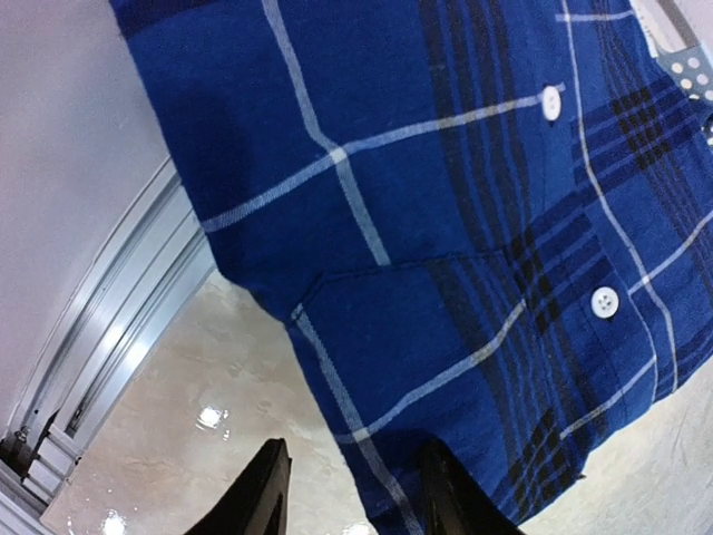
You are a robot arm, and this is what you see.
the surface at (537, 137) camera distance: 118 mm
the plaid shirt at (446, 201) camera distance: 107 mm
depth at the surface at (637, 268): 136 mm
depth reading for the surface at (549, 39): 110 mm
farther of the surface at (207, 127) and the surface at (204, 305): the surface at (204, 305)
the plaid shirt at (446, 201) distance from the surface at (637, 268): 106 mm
